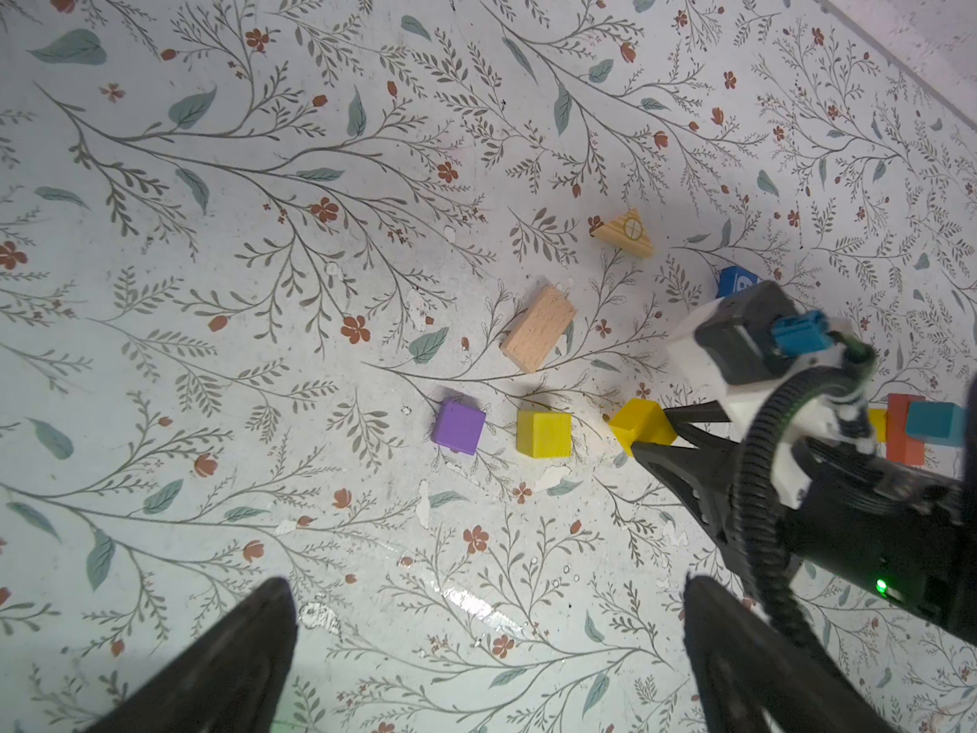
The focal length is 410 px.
If the arm is centered on the yellow cube seen at x=641, y=423 and needs to be centered on the purple cube seen at x=461, y=421, does it move left or right in the camera view?
=> left
Rotate this picture by 180°. Which side is the yellow cube seen at x=641, y=423 on relative to the purple cube seen at x=461, y=421, left or right?
=> left
